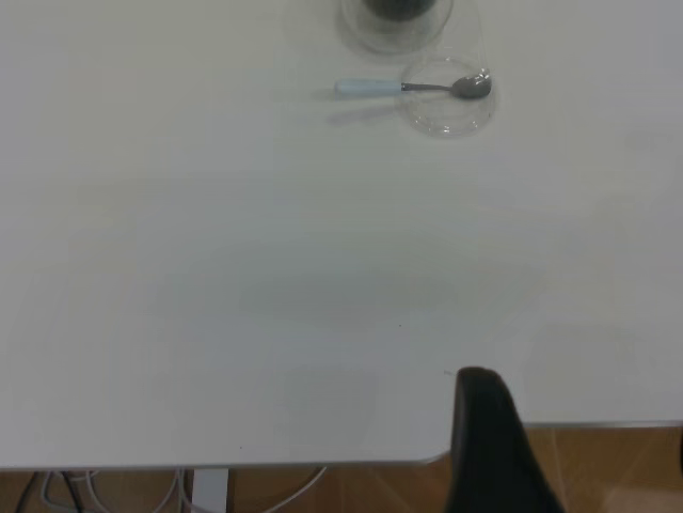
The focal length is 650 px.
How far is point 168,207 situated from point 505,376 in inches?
11.40

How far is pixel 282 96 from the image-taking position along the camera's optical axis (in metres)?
0.574

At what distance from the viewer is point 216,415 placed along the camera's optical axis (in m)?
0.452

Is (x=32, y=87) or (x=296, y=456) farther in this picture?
(x=32, y=87)

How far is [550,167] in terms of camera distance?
1.802 ft

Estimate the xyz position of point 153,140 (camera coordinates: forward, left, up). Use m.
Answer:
(0.549, 0.164, 0.103)

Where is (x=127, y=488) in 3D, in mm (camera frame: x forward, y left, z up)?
(1381, 463, -471)

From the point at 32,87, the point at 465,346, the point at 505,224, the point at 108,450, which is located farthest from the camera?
the point at 32,87

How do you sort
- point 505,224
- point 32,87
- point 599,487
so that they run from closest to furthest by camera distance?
point 505,224, point 32,87, point 599,487

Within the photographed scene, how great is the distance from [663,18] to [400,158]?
0.997 feet

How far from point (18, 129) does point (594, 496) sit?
4.060ft

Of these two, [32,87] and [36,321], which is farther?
[32,87]

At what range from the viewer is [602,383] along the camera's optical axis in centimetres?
46.8

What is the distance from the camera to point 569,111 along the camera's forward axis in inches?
22.66

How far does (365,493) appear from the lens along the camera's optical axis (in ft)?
4.442

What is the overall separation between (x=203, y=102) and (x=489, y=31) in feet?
0.892

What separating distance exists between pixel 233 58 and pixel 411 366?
32.2cm

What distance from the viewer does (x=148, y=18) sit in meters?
0.608

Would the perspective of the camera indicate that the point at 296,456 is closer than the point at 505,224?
Yes

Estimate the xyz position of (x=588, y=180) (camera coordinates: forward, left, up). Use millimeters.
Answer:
(544, -198, 70)

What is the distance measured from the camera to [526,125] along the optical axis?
568 millimetres

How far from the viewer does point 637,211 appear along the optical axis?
53.2 cm

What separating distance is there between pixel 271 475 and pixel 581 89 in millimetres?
1048
